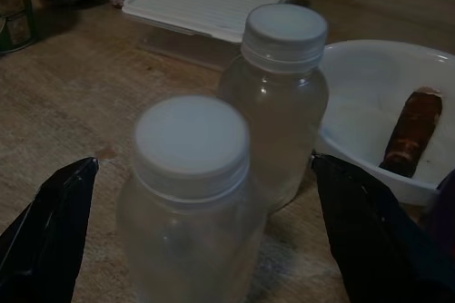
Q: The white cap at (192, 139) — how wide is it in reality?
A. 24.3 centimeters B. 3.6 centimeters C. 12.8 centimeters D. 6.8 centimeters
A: B.
